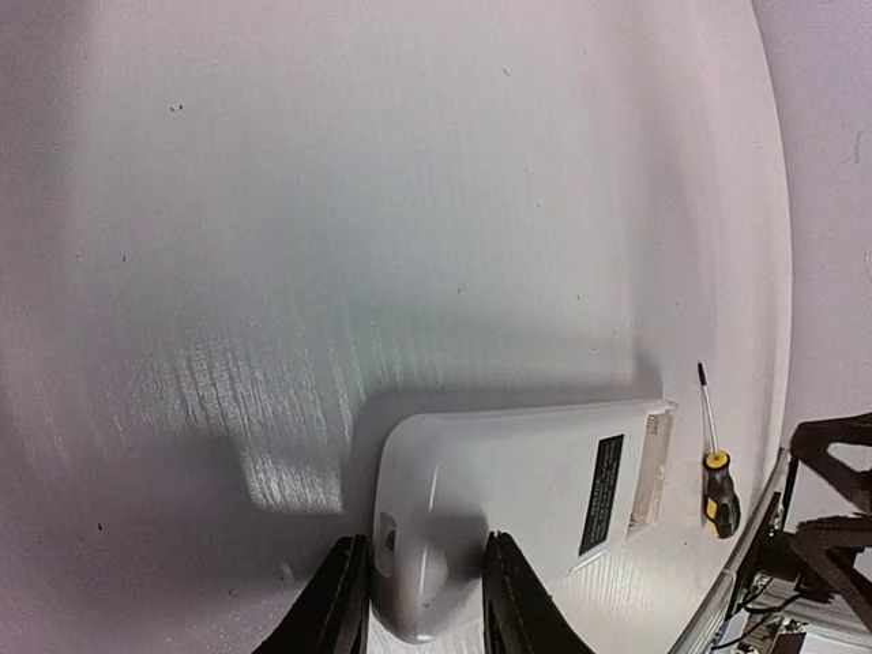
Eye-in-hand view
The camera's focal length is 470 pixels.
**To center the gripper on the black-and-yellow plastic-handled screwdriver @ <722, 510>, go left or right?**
right

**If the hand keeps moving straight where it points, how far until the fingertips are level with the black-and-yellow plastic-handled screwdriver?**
about 4in

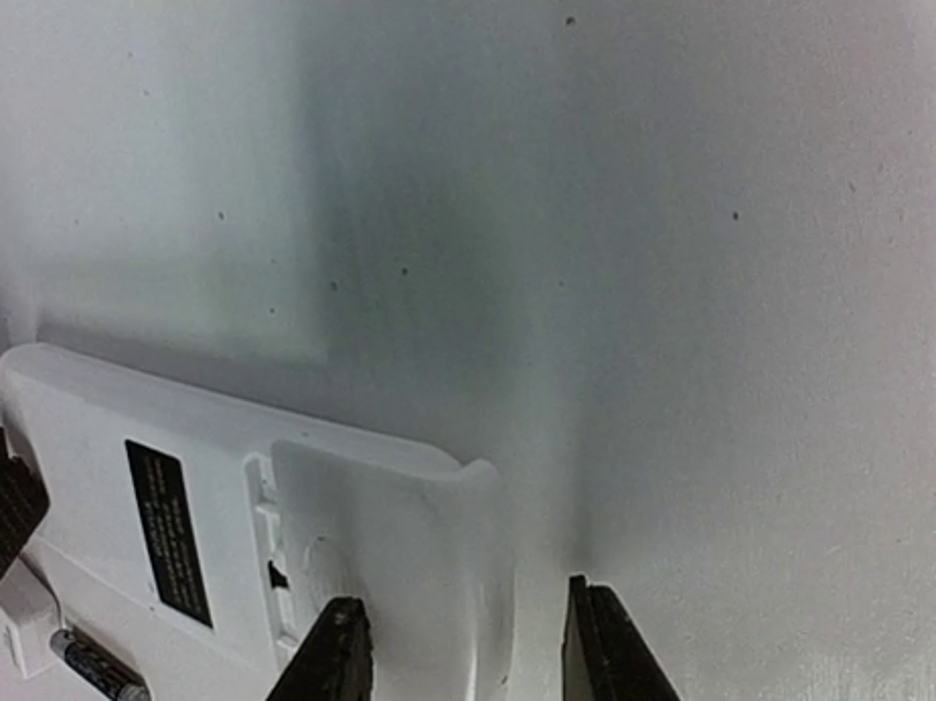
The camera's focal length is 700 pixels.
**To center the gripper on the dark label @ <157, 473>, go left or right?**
left

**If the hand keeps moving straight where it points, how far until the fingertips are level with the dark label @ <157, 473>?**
about 1in

